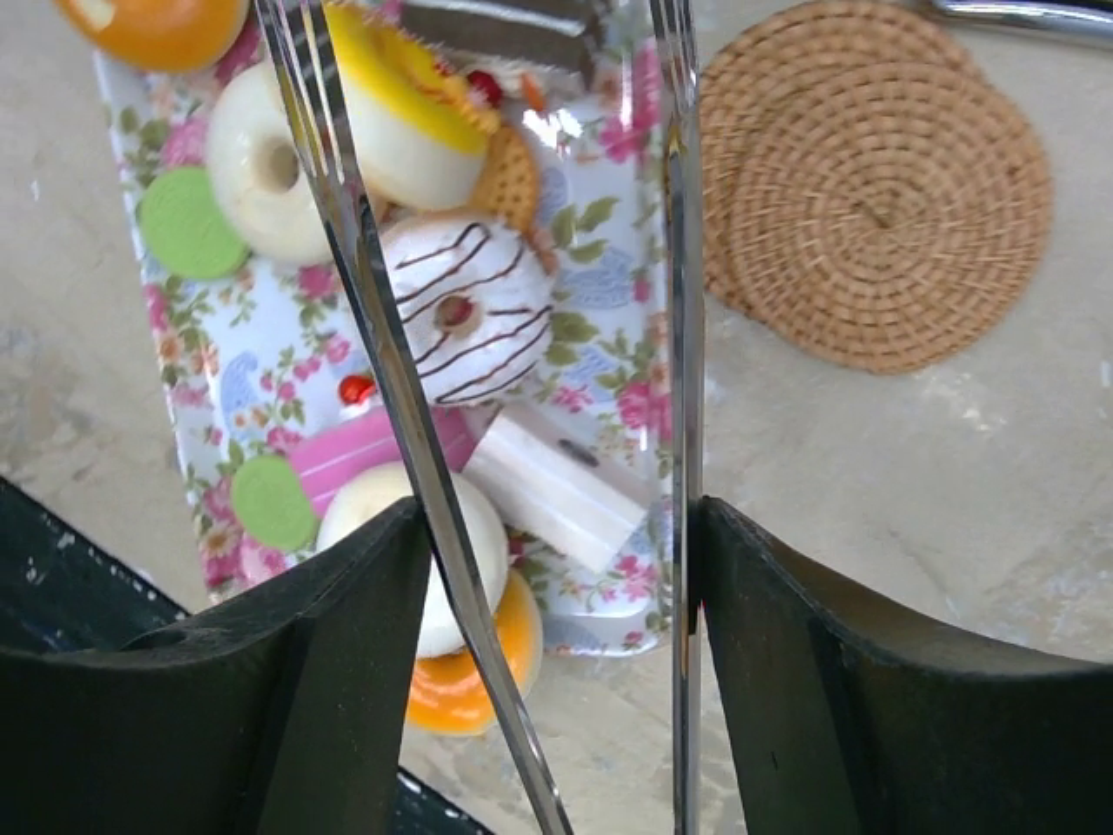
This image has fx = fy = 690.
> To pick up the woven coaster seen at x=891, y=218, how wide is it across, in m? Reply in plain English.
It's about 0.098 metres across.
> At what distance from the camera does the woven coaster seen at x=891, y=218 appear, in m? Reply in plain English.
Its depth is about 0.220 metres.
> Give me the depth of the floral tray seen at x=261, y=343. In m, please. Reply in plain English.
Estimated at 0.289 metres.
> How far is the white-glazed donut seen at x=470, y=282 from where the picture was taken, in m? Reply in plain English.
Roughly 0.222 metres from the viewpoint.
